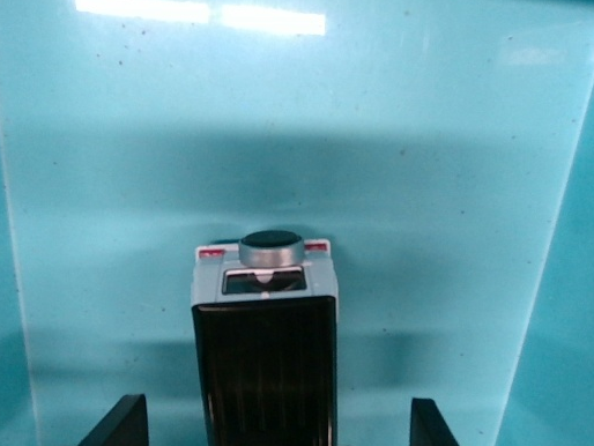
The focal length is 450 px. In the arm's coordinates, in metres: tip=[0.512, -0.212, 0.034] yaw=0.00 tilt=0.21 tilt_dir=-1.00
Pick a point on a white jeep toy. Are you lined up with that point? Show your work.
White jeep toy: at (268, 371)
Spot straight below the gripper: (283, 409)
Gap right in the picture ≈ -0.005 m
Gap up in the picture ≈ 0.027 m
Picture right, in the arm's axes = (cos(yaw), sin(yaw)) = (cos(0.00), sin(0.00)) = (1.000, 0.000)
Picture up, in the arm's axes = (-sin(yaw), cos(yaw)) = (0.000, 1.000)
Move = gap right · picture right + gap up · picture up = -0.005 · (1.000, 0.000) + 0.027 · (0.000, 1.000) = (-0.005, 0.027) m
Target = tip + move = (0.512, -0.212) + (-0.005, 0.027) = (0.507, -0.185) m
Length of the move = √((-0.005)² + 0.027²) = 0.027 m
Lined up (within 0.02 m)? 0.027 ≥ 0.02, so no
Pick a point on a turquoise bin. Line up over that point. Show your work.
Turquoise bin: at (287, 118)
Spot straight below the gripper: (283, 409)
Gap right in the picture ≈ 0.006 m
Gap up in the picture ≈ 0.103 m
Picture right, in the arm's axes = (cos(yaw), sin(yaw)) = (cos(0.00), sin(0.00)) = (1.000, 0.000)
Picture up, in the arm's axes = (-sin(yaw), cos(yaw)) = (0.000, 1.000)
Move = gap right · picture right + gap up · picture up = 0.006 · (1.000, 0.000) + 0.103 · (0.000, 1.000) = (0.006, 0.103) m
Target = tip + move = (0.512, -0.212) + (0.006, 0.103) = (0.518, -0.109) m
Length of the move = √(0.006² + 0.103²) = 0.103 m
Lined up to begin with (within 0.02 m)? 0.103 ≥ 0.02, so no
